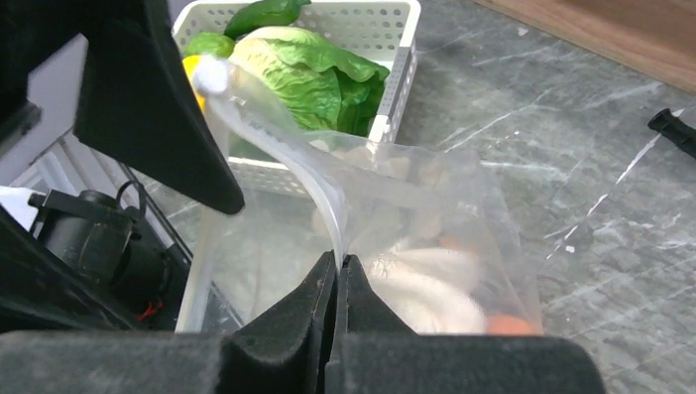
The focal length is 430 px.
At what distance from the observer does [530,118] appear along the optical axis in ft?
1.408

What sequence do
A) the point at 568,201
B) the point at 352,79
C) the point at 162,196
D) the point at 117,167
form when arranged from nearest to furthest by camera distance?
1. the point at 568,201
2. the point at 352,79
3. the point at 162,196
4. the point at 117,167

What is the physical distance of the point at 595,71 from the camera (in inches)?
17.07

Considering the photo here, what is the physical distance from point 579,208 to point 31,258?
391 millimetres

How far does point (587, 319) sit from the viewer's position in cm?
33.5

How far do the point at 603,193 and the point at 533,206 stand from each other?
0.199ft

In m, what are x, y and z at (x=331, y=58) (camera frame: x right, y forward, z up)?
(-0.015, 0.407, 0.130)

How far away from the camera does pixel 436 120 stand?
1.503 feet

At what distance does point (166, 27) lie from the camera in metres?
0.160

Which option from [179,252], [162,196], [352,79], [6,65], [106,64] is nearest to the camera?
[6,65]

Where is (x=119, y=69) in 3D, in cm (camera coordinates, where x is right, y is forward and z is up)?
(-8.5, 16.2, 4.7)

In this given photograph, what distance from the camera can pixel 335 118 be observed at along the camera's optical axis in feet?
1.345

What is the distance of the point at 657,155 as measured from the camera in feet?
1.240

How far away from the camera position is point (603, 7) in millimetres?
452

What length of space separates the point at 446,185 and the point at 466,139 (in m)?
0.060

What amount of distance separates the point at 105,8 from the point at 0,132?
53 mm

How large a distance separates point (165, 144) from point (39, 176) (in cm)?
53.3

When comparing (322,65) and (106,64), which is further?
(322,65)

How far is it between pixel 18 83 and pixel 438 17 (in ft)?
1.582

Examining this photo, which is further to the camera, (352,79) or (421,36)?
(421,36)

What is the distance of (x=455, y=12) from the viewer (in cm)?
52.0

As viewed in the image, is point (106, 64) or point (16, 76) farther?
point (106, 64)

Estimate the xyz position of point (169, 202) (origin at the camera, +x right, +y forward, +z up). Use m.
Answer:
(-0.210, 0.508, -0.007)
